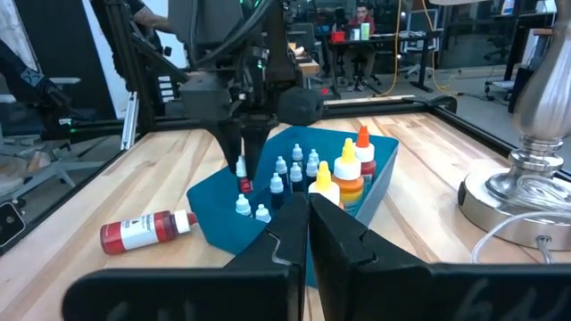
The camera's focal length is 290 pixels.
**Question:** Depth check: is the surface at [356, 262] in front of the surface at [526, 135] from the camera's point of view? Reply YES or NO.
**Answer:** YES

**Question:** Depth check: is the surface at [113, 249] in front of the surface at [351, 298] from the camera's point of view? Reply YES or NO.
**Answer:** NO

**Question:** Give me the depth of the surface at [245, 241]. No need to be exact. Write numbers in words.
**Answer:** Thirty centimetres

